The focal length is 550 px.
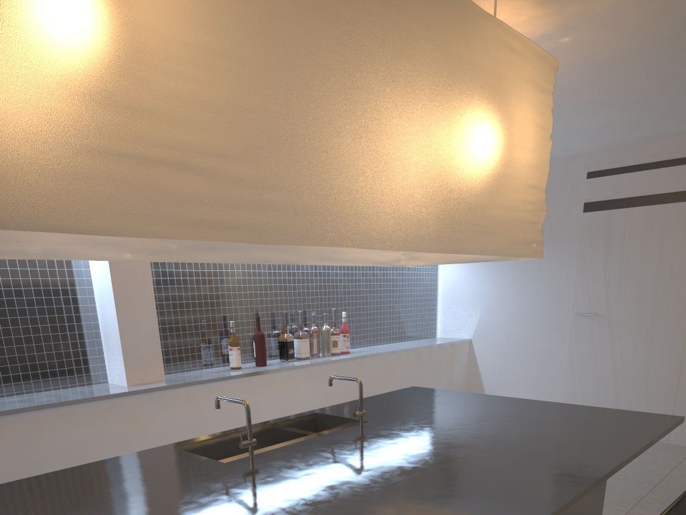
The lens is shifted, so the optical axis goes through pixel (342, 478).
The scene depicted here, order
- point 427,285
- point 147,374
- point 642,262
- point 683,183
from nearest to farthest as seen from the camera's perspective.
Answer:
point 147,374 → point 683,183 → point 642,262 → point 427,285

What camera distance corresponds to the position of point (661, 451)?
7.74 ft

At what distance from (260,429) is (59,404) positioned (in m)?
0.57

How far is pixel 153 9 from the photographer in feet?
1.93

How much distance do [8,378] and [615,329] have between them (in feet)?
7.90

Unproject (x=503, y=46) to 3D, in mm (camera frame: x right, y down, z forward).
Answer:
(312, -842, 1073)

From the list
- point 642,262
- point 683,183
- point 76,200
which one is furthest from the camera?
point 642,262

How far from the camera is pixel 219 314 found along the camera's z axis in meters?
2.05

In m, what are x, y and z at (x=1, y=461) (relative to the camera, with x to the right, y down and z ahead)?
(-0.88, -0.05, 1.42)

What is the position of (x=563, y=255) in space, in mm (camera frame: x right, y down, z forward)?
(1026, -1041, 2569)

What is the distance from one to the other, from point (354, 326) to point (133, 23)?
206 cm

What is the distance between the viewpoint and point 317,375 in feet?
7.20

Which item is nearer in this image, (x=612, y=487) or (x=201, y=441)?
(x=201, y=441)

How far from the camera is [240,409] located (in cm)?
195

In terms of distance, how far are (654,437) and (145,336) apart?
1.44 metres

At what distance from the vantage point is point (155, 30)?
1.95 feet

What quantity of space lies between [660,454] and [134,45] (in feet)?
7.72

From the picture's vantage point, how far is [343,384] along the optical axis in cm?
232

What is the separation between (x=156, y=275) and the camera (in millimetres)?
1839

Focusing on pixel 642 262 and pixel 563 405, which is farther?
pixel 642 262

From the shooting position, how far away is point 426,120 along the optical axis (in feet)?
3.12

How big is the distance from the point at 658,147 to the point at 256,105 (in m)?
2.23
